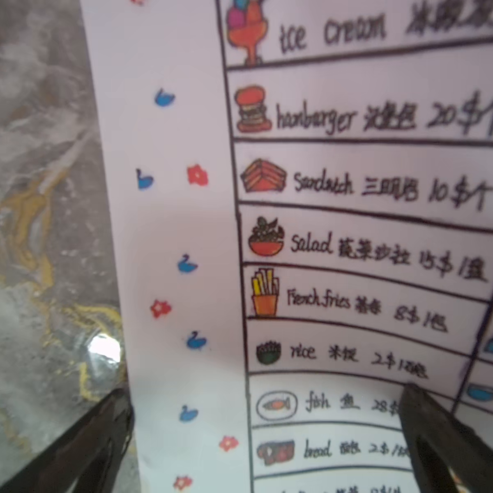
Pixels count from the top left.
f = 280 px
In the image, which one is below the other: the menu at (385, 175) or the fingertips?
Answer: the fingertips
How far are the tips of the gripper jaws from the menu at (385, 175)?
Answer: 77 millimeters
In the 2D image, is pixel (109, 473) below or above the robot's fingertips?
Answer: below
